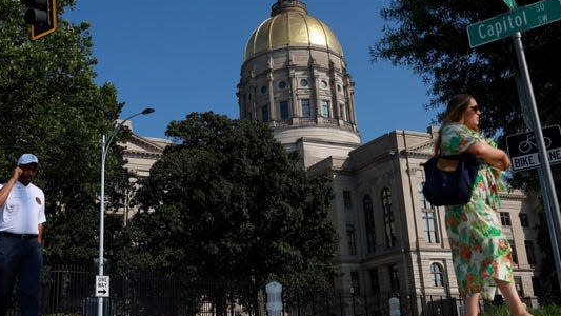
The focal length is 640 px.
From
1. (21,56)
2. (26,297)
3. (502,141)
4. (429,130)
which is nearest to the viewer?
(26,297)

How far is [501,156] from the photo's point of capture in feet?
15.7

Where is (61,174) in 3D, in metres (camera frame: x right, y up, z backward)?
(-8.35, -0.62, -23.95)

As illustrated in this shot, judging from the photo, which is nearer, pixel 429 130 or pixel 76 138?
pixel 76 138

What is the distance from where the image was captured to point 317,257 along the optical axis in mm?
38444

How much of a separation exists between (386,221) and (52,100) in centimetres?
4304

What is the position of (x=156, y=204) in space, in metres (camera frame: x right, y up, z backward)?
(-7.42, -2.80, -37.74)

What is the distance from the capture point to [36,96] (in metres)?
21.0

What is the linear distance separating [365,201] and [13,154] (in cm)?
4636

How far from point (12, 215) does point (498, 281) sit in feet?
13.5

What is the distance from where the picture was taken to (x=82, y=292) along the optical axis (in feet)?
69.3

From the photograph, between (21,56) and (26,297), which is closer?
(26,297)

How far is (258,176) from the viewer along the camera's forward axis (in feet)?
123

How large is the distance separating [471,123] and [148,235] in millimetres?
31773

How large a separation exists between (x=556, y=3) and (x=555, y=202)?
2.57 metres

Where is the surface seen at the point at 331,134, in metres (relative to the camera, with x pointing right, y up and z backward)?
(6.00, 2.83, -75.93)

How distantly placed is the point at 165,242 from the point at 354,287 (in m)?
30.5

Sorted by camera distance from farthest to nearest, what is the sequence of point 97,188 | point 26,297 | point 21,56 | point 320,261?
1. point 320,261
2. point 97,188
3. point 21,56
4. point 26,297

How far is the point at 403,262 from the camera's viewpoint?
186ft

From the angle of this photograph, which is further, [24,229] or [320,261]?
[320,261]

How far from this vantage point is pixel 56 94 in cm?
2249

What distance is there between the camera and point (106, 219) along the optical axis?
124 ft

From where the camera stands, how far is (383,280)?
197 feet
